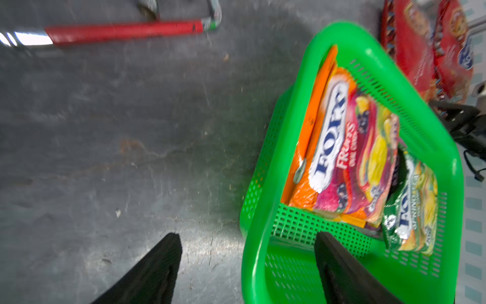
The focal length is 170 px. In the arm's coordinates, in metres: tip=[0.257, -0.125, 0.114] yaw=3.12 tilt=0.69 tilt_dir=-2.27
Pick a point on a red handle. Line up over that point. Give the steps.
Red handle: pixel (124, 30)
Spot straight below the gripper: (201, 200)
Gap right in the image ≈ -0.074 m
Gap up in the image ≈ 0.155 m
Image right, in the arm's axes = (cos(yaw), sin(yaw)) = (cos(3.12), sin(3.12)) = (-1.000, 0.022)
Image up, in the arm's axes = (-sin(yaw), cos(yaw)) = (-0.022, -1.000)
Move = gap right × image right + gap up × image up = -0.074 × (-1.000, 0.022) + 0.155 × (-0.022, -1.000) = (0.071, -0.157) m
Goal = tip + move = (0.257, -0.125) + (0.071, -0.157) = (0.328, -0.282) m
Length of the move = √(0.071² + (-0.157)²) = 0.172 m
Lined up before the move (within 0.02 m)? 0.172 ≥ 0.02, so no
